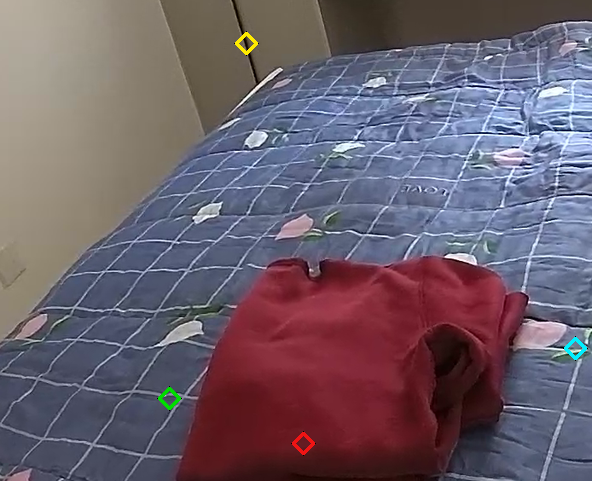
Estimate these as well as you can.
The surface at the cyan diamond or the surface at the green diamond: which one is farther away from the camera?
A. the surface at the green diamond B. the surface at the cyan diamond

A.

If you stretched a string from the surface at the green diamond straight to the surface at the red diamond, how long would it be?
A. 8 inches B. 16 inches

A.

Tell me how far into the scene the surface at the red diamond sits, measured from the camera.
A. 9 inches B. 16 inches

B.

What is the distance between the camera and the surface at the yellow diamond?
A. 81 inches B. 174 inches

A.

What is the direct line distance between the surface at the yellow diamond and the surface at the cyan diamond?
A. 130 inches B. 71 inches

B.

